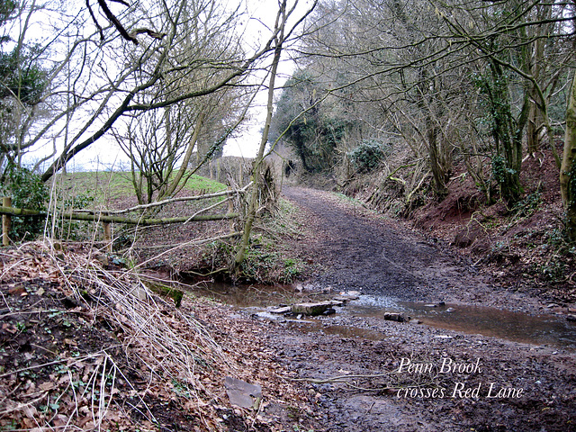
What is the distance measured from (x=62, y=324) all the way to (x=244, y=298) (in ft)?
17.9

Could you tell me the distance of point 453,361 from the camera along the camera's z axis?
4.17m

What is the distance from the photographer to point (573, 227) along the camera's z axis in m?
7.41

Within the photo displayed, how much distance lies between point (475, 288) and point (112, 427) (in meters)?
7.55

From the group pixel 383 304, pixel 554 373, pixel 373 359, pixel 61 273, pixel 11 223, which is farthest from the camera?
pixel 383 304

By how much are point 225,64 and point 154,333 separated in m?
5.32

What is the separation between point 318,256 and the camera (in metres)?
10.5

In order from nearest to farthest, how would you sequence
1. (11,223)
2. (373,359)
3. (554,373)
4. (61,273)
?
(61,273) → (554,373) → (373,359) → (11,223)

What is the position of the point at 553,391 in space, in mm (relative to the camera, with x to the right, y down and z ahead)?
(2299, 1526, 3379)

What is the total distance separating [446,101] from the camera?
11242mm

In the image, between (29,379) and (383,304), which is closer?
(29,379)

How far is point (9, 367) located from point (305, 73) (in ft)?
60.7

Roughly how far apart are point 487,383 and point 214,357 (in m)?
2.55

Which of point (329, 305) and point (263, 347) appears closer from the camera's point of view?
point (263, 347)

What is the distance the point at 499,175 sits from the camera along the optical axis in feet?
34.0

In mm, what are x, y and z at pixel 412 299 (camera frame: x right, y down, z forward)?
(2493, 1665, 7793)

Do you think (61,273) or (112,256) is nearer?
(61,273)

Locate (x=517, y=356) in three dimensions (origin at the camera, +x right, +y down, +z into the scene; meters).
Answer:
(2.52, 1.55, 4.29)

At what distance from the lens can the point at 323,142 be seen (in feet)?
84.6

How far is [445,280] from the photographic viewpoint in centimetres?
866

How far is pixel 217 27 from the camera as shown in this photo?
25.7 ft

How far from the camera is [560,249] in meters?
7.47

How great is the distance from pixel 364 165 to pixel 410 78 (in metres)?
8.33
